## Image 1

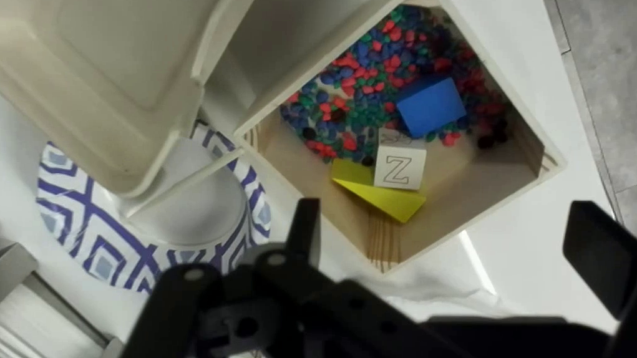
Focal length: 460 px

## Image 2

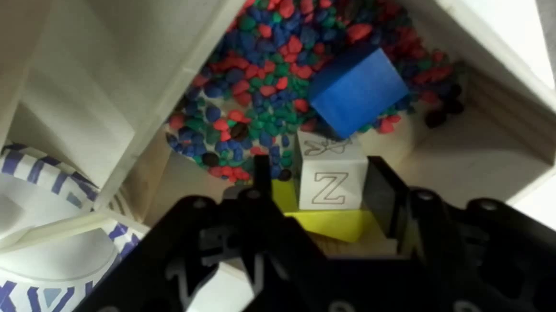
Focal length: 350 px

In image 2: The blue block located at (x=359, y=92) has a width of 3.6cm.
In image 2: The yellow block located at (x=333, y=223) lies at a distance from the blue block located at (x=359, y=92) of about 6.5cm.
